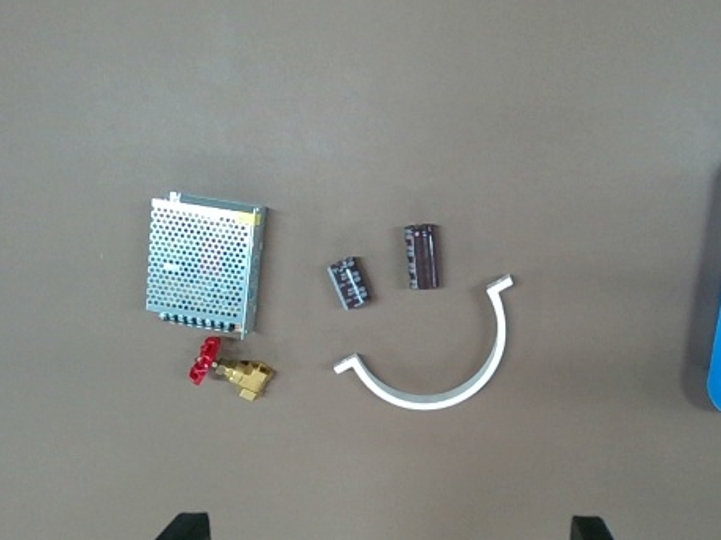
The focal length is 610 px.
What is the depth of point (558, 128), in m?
0.583
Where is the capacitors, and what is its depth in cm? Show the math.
Location: (422, 252)
Endpoints: (420, 224), (424, 288)
Size in pixels = √((424 − 420)² + (288 − 224)²) = 64 px
Real size ≈ 6.2 cm
Distance from the camera = focal length × real size / size in pixels = 610 × 6.2 / 64 = 59.1 cm
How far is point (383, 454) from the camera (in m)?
0.658
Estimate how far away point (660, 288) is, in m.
0.613
